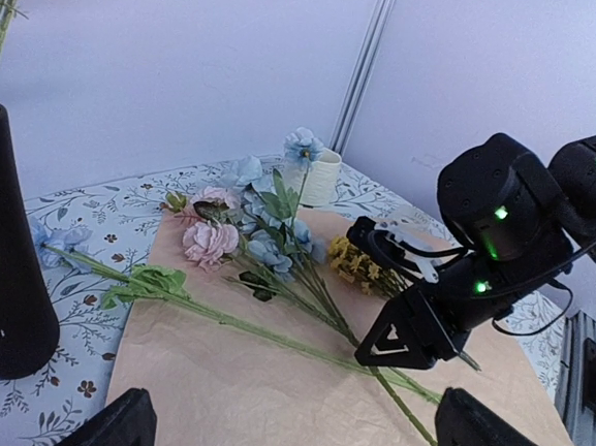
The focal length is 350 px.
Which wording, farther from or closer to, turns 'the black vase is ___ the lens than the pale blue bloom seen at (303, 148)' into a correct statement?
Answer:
closer to
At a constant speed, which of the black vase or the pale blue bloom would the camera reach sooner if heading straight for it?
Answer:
the black vase
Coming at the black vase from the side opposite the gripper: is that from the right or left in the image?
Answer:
left
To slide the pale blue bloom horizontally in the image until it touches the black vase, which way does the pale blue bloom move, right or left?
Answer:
left
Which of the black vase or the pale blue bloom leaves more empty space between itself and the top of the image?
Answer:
the black vase
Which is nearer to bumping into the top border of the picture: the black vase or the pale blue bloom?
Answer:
the pale blue bloom
